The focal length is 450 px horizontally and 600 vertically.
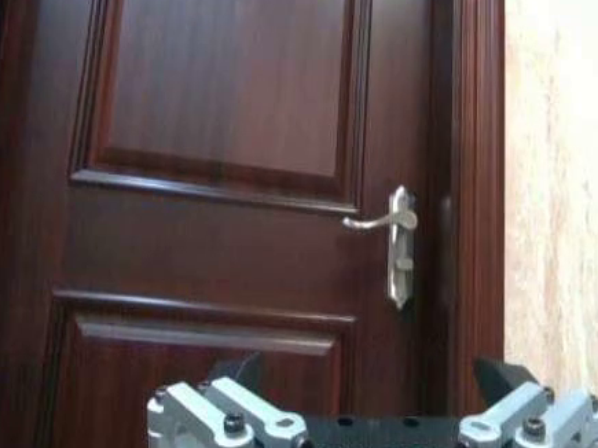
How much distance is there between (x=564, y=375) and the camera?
60.6 centimetres

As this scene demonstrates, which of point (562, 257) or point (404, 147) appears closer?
point (562, 257)

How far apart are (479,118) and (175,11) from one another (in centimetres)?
49.1

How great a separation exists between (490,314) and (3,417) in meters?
0.669

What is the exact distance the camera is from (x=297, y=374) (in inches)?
26.72

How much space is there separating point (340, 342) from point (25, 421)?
441 mm

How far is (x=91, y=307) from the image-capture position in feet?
2.193

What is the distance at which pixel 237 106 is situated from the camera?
72.0 centimetres

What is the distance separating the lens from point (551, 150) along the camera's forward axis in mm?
643

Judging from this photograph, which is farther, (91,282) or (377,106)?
(377,106)

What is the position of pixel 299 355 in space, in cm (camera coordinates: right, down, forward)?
(0.2, 14.9, 68.2)

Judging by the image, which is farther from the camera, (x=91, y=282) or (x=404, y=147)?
(x=404, y=147)

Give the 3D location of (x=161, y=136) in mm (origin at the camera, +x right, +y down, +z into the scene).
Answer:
(-208, -101, 705)

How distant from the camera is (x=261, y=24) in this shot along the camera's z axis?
2.432 ft

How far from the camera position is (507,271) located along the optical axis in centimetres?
61.8

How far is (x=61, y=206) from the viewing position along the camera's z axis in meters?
0.681

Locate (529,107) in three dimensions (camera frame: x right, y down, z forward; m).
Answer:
(0.356, -0.135, 0.649)

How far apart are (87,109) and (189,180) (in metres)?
0.169

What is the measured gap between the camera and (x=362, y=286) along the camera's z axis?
70.0 centimetres

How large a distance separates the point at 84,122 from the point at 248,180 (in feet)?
0.815

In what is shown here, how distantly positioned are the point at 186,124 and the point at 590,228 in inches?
24.91
